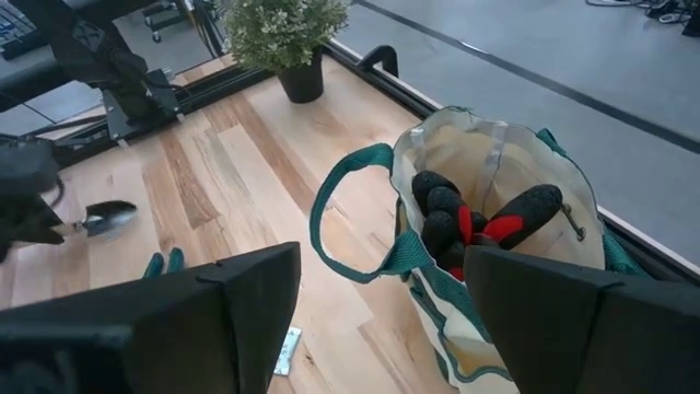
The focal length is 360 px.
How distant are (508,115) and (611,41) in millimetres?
1004

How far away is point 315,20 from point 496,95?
180.0 cm

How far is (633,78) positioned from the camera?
194.8cm

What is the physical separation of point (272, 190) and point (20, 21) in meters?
0.958

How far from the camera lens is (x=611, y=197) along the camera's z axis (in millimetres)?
1465

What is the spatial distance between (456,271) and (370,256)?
163 millimetres

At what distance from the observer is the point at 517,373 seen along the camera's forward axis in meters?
0.085

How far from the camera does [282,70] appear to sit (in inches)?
20.86

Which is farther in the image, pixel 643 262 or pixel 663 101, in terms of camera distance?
pixel 663 101

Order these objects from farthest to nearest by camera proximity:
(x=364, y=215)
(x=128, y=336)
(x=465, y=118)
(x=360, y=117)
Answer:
(x=360, y=117) > (x=364, y=215) > (x=465, y=118) > (x=128, y=336)

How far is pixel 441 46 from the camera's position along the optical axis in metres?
2.504

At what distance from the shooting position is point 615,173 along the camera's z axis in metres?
1.541

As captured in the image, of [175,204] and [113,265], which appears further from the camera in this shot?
[175,204]

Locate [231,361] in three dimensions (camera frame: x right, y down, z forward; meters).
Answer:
(-0.022, 0.030, 0.066)

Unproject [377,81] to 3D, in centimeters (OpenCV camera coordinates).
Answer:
(4.6, -20.2, 62.0)

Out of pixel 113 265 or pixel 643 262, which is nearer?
pixel 643 262

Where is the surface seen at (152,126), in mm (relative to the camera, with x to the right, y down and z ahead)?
(-355, -128, 633)

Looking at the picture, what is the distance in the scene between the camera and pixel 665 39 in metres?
2.133

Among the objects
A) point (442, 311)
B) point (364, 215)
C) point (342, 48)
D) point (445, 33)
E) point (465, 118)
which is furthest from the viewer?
point (445, 33)

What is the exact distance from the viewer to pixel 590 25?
2376 millimetres

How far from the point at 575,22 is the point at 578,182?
2860mm

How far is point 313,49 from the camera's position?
559 millimetres

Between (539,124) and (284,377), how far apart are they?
1901mm
